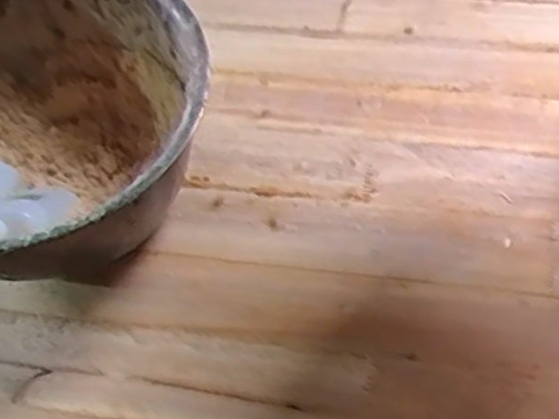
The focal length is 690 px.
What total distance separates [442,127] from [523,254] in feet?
0.425

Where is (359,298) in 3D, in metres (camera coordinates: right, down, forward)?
(0.052, 0.058, 0.434)

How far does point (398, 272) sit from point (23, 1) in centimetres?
33.9

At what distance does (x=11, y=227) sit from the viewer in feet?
1.450

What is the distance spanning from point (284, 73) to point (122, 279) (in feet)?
0.723

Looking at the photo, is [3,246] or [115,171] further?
[115,171]

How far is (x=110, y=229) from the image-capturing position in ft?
1.342

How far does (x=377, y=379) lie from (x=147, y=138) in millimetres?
245

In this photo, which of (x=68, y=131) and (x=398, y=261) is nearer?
(x=398, y=261)

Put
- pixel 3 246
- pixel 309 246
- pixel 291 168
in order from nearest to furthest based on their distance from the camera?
pixel 3 246 < pixel 309 246 < pixel 291 168

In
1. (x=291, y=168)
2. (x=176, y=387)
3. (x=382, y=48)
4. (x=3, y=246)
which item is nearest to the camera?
(x=3, y=246)

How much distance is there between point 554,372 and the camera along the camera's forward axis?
0.380 metres

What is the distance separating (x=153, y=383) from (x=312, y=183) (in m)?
0.180

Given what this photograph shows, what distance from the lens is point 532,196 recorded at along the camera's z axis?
46.7 cm

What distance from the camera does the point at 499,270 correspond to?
0.434 m

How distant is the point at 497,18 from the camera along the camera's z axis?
59.6 centimetres

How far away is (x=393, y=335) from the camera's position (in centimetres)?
41.3

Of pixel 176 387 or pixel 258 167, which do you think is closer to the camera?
pixel 176 387

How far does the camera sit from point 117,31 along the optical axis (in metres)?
0.530

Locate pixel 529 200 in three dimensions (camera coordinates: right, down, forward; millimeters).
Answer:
(175, -7, 466)

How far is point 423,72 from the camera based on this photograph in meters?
0.562

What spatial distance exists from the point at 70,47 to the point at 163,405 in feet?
0.906

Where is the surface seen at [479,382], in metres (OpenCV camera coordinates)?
(0.118, 0.102, 0.385)
